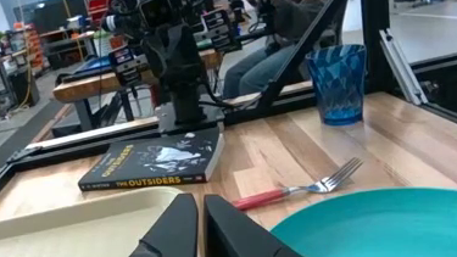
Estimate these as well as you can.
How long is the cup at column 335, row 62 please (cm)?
Roughly 12.5 centimeters.
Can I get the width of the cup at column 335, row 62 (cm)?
Around 7.6 centimeters across.
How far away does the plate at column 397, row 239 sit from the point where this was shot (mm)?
Roughly 347 millimeters.
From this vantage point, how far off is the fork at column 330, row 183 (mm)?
That's 471 millimeters.
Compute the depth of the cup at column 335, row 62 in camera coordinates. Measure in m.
Its depth is about 0.620 meters.
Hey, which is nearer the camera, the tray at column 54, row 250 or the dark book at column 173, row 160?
The nearer one is the tray.
